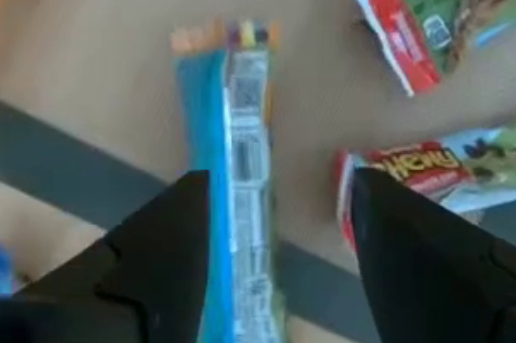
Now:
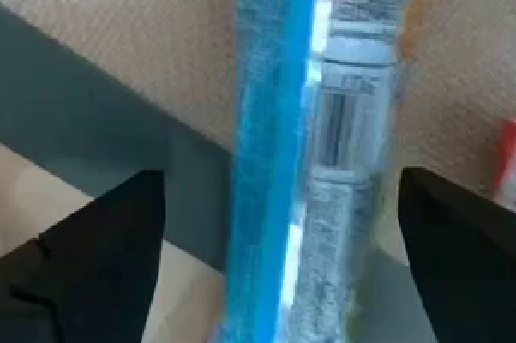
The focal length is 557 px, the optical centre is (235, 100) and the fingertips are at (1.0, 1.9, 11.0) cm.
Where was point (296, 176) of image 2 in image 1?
[227, 190]
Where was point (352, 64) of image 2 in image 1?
[244, 128]
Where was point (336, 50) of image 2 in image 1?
[236, 122]
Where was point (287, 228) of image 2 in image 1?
[226, 225]
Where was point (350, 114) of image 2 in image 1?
[248, 151]
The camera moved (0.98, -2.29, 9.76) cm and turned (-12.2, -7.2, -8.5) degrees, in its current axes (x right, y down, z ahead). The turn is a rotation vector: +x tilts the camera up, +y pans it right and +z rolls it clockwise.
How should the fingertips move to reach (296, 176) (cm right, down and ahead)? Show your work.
Same point in image 1: (227, 190)
Lens distortion: small
Corrected for the turn = (227, 190) rotated by (12.2, 7.2, 8.5) degrees = (293, 74)
Disparity in y = 74 - 176 = -102 px
Pixels from centre = 74 - 100 = -26 px
Depth = (focal length * move down - pixels from centre * move ahead) / disparity = (557 * (-2.29) - (-26) * 9.76) / (-102) = (-1275.53 - (-253.76)) / (-102) = -1021.77 / (-102) = 10.0 cm
Right of the camera = (x - centre x) * depth / focal length = (296 - 235) * 10.0 / 557 = 1.1 cm
Down from the camera = (y - centre y) * depth / focal length = (176 - 100) * 10.0 / 557 = 1.4 cm
From the fingertips = (right, down, depth) - fingertips = (1.1, 1.4, 10.0) - (1.0, 1.9, 11.0) = (0.1, -0.5, -1.0) cm
Is that point where the fingertips would close? yes
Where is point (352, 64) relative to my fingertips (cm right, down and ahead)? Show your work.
Same point in image 1: (244, 128)
Lens distortion: small
Corrected for the turn = (244, 128) rotated by (12.2, 7.2, 8.5) degrees = (320, 15)
Disparity in y = 15 - 64 = -49 px
Pixels from centre = 15 - 100 = -85 px
Depth = (focal length * move down - pixels from centre * move ahead) / disparity = (557 * (-2.29) - (-85) * 9.76) / (-49) = (-1275.53 - (-829.6)) / (-49) = -445.93 / (-49) = 9.1 cm
Right of the camera = (x - centre x) * depth / focal length = (352 - 235) * 9.1 / 557 = 1.9 cm
Down from the camera = (y - centre y) * depth / focal length = (64 - 100) * 9.1 / 557 = -0.6 cm
From the fingertips = (right, down, depth) - fingertips = (1.9, -0.6, 9.1) - (1.0, 1.9, 11.0) = (0.9, -2.5, -1.9) cm
Is that point where the fingertips would close? no
